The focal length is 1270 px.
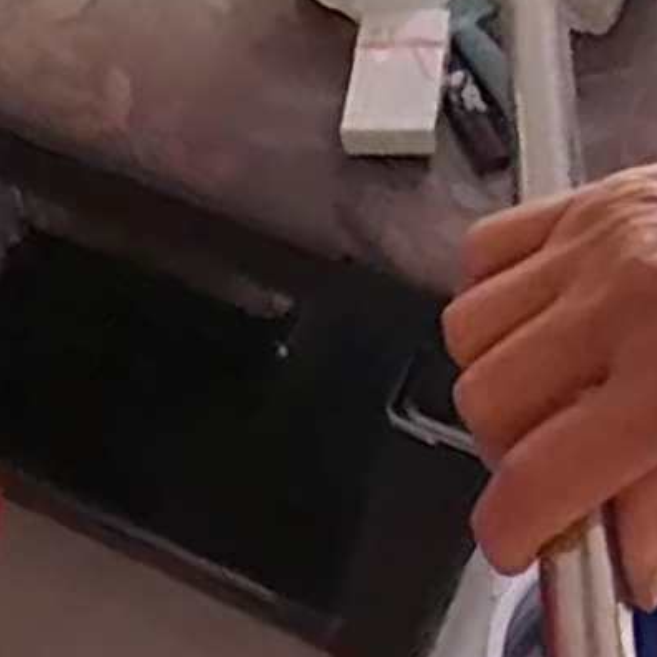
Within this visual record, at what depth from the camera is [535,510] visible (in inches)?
11.54

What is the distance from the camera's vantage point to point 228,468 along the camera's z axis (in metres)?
1.294

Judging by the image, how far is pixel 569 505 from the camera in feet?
0.954

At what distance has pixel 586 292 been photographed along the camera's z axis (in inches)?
11.50

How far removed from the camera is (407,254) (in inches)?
29.56

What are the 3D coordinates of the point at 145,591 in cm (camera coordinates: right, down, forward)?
(-19.1, 27.3, 132.5)

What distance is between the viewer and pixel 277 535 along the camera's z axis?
4.263 ft

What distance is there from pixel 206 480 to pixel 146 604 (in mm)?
149

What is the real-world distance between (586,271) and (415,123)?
0.461 m

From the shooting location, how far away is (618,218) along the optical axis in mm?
299

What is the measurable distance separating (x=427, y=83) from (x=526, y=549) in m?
0.498

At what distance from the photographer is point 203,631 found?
4.318 feet

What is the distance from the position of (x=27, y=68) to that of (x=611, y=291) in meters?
0.558

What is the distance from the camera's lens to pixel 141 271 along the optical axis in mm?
1239

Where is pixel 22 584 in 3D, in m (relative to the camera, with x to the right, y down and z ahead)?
(-0.317, 0.266, 1.304)

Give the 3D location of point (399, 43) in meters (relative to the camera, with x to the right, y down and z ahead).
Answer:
(0.042, -0.172, 0.773)
